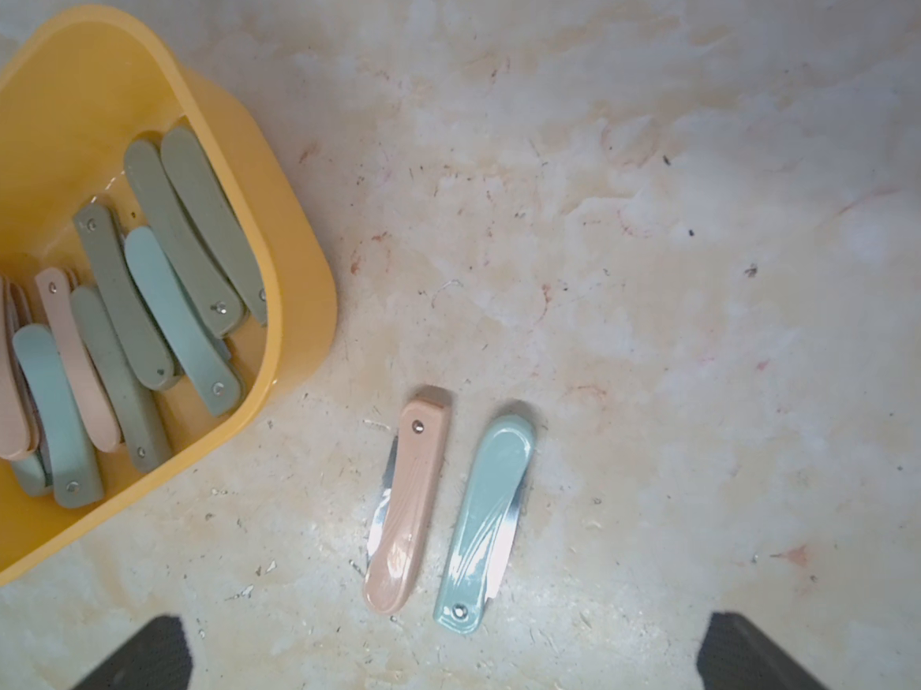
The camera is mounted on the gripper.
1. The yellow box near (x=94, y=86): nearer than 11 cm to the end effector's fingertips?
No
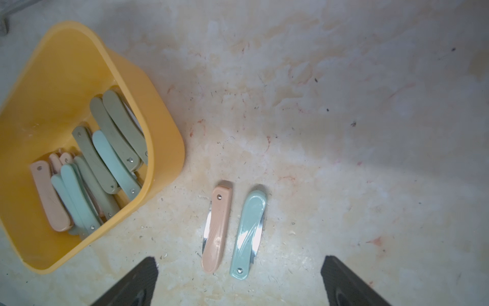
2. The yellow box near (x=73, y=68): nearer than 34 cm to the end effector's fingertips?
Yes
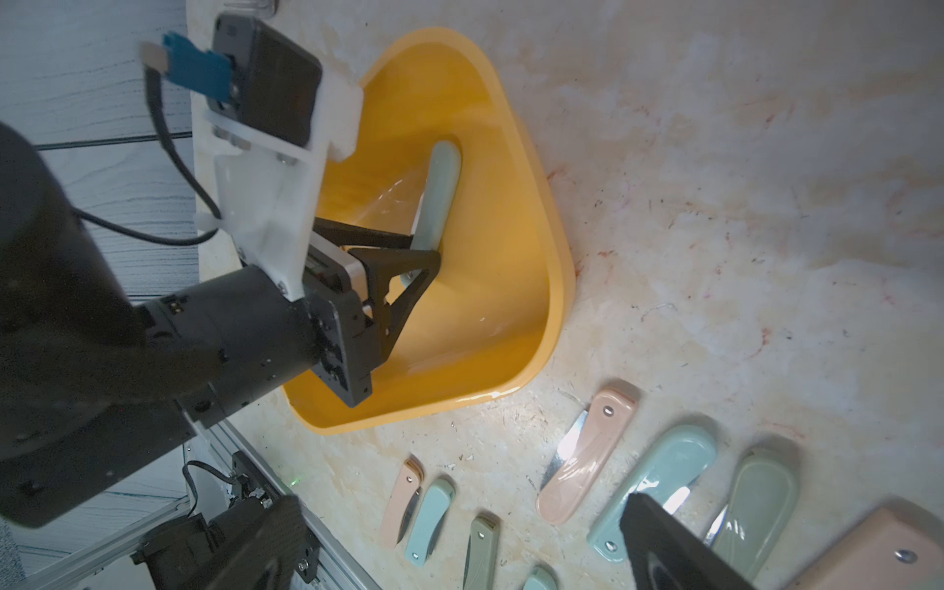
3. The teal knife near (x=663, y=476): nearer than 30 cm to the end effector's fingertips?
Yes
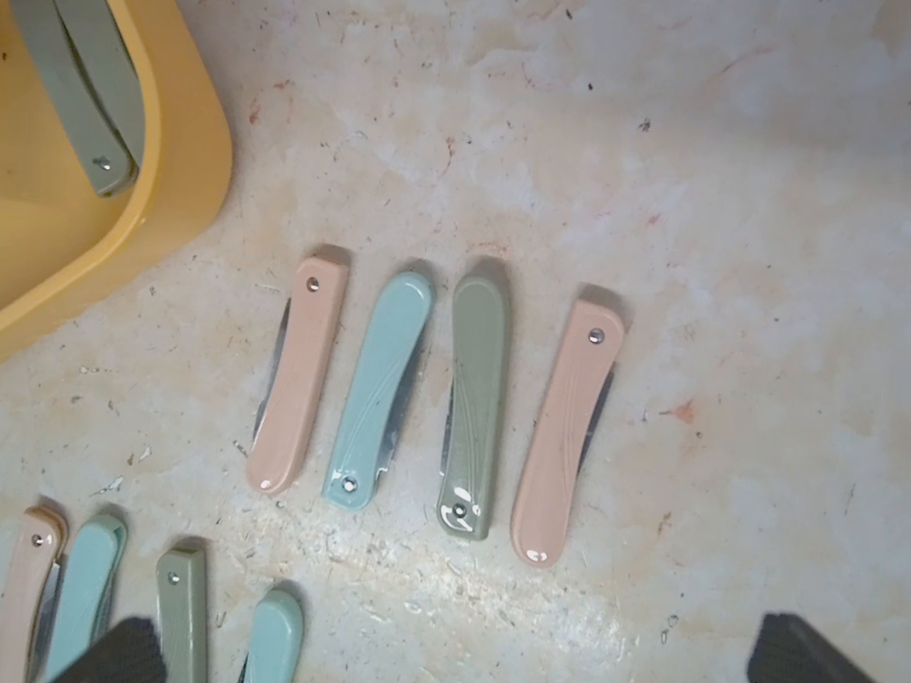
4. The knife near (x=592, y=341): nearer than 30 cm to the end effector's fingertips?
Yes
